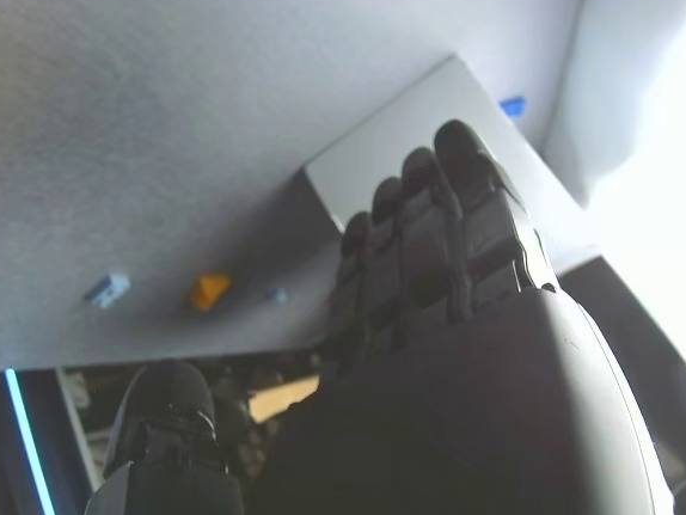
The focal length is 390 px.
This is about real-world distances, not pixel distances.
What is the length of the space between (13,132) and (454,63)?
0.882ft

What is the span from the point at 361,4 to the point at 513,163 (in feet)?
0.431

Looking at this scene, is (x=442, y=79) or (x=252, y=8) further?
(x=442, y=79)

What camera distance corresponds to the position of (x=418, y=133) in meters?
0.291

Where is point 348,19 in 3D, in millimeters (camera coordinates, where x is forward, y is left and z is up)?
(231, -3, 133)

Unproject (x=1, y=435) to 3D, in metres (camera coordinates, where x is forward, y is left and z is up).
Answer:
(0.530, 0.468, -0.244)

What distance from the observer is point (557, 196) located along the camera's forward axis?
24.4 cm

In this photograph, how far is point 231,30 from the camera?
0.205 meters

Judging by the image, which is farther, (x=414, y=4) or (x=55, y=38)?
(x=414, y=4)

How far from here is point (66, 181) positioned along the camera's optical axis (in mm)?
234

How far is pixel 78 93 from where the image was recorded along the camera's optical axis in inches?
7.71

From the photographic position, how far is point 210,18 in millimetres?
196

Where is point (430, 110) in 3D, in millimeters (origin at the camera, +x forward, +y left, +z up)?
(291, -64, 106)

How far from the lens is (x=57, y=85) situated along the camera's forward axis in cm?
18.8

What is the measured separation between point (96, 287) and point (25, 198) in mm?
122

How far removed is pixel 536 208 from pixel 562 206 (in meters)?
0.015

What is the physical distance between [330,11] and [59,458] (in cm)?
69.1

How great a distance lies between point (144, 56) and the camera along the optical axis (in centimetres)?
19.6

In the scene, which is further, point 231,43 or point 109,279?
point 109,279

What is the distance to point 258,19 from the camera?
0.207 meters

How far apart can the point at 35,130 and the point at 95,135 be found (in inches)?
1.03
